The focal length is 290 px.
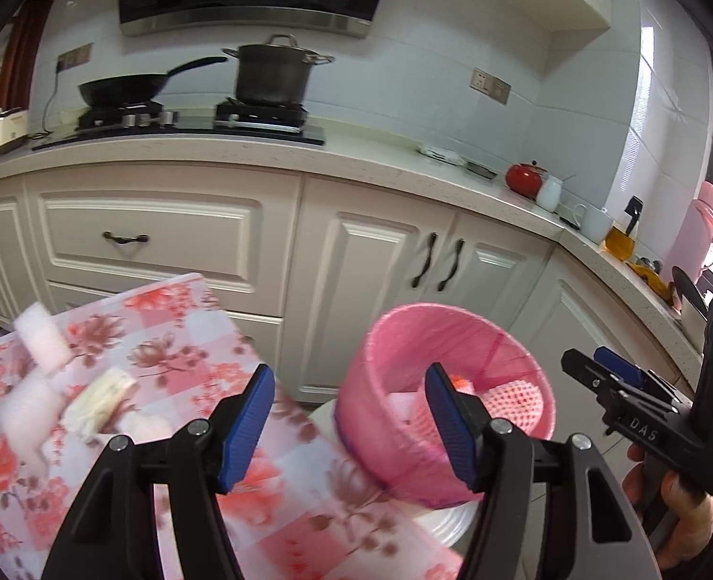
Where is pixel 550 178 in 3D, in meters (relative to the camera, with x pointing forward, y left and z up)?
(0.707, -0.595, 0.344)

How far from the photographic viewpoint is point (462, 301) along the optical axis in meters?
0.668

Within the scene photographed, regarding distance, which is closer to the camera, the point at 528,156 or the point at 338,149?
the point at 338,149

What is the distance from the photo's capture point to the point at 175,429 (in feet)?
0.706

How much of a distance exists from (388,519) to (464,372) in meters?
0.260

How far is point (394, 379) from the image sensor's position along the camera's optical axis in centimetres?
42.1

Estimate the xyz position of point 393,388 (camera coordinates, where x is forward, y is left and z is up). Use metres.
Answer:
(0.429, -0.057, -0.151)

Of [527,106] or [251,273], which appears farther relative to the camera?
[527,106]

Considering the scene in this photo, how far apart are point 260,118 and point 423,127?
0.630 m

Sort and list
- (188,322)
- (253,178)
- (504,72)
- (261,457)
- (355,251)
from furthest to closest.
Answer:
(504,72) > (355,251) > (253,178) > (188,322) > (261,457)

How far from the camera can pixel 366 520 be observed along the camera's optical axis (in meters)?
0.196

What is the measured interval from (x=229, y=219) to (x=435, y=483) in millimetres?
507

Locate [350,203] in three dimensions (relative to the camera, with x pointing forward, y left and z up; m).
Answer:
(0.503, 0.010, 0.153)

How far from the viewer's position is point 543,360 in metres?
0.595

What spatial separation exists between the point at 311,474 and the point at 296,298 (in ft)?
1.391

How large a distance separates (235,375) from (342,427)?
0.129 m

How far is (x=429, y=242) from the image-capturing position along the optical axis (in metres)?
0.564

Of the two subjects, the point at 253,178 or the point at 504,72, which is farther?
the point at 504,72

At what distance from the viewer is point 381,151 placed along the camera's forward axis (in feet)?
2.022

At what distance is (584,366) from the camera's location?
0.148 meters

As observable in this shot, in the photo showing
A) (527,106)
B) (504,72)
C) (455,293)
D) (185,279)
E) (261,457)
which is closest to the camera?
(261,457)

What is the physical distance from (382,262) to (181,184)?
1.362 feet

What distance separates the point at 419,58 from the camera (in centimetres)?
77.9
